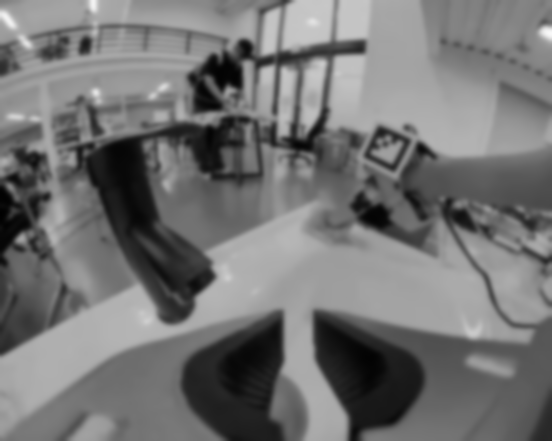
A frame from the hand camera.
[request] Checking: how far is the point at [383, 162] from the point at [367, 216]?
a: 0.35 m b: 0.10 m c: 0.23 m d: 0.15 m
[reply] b: 0.10 m
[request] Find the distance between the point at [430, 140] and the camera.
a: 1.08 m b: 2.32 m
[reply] b: 2.32 m
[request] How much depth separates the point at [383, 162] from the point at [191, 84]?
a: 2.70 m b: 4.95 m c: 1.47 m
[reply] c: 1.47 m
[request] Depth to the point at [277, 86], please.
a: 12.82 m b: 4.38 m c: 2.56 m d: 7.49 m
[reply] b: 4.38 m
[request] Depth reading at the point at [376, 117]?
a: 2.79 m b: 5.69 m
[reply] a: 2.79 m
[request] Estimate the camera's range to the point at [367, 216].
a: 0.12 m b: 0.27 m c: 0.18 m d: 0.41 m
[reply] b: 0.27 m
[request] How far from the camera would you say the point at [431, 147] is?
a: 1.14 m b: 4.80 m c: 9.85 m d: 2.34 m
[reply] d: 2.34 m
